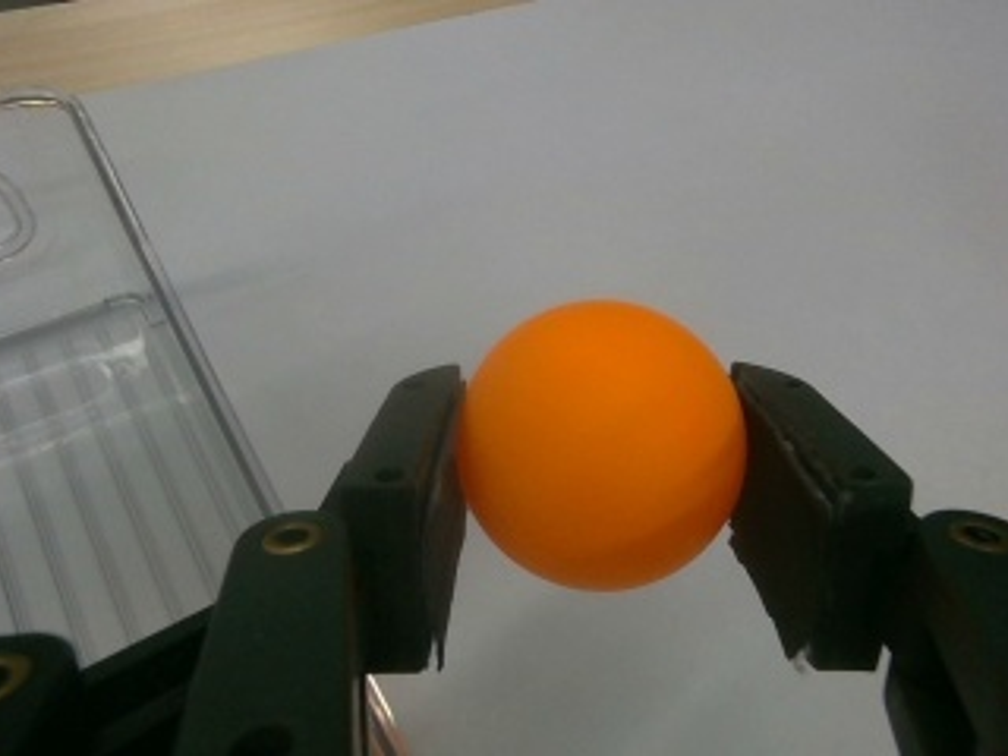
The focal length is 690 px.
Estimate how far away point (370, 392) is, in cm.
21.8
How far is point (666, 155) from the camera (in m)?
0.309
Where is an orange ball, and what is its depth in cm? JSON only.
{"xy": [600, 455], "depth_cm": 7.0}
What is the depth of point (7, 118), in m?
0.250
